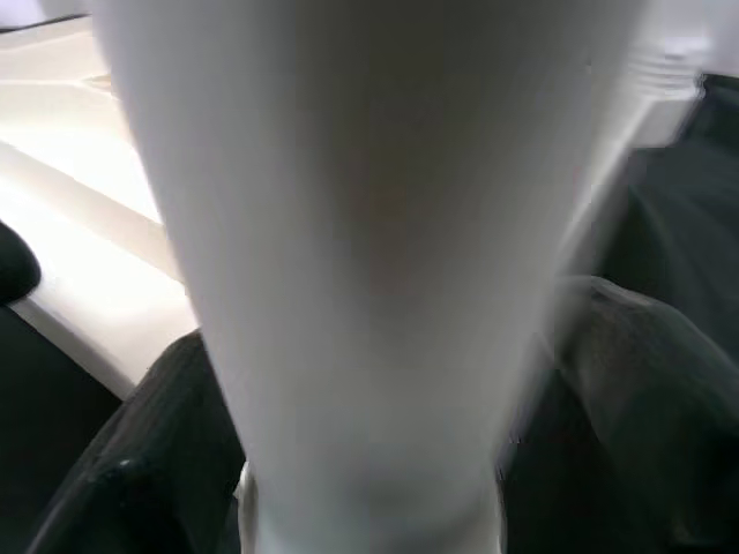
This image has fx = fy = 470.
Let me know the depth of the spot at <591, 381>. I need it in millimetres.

74 millimetres.

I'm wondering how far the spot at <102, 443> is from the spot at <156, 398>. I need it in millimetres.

11 millimetres.

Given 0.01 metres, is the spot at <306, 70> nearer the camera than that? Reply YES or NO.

NO.

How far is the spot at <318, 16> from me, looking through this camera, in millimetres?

31 millimetres.

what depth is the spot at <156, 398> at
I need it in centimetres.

6.1 centimetres.

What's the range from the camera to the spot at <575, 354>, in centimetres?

7.7 centimetres.

